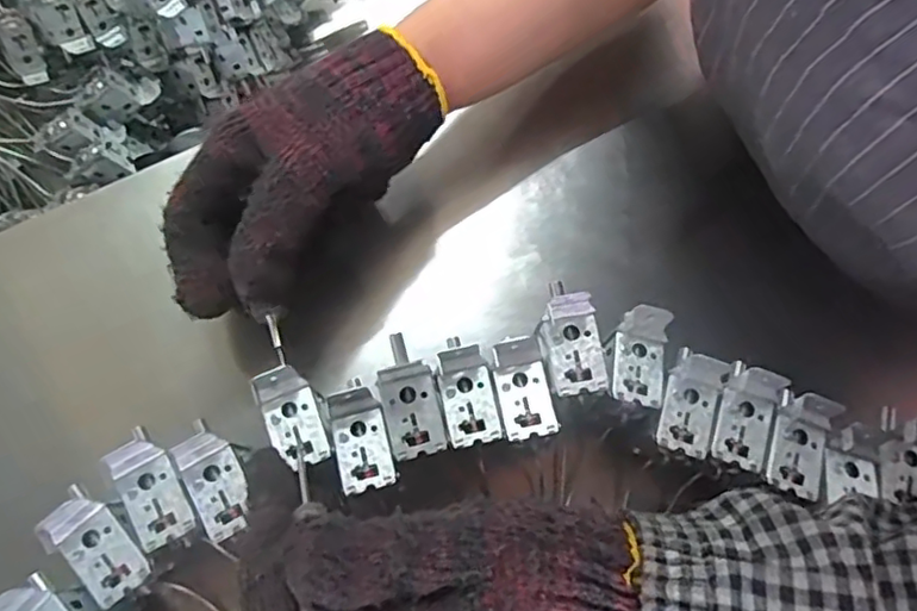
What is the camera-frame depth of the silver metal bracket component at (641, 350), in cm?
29.9
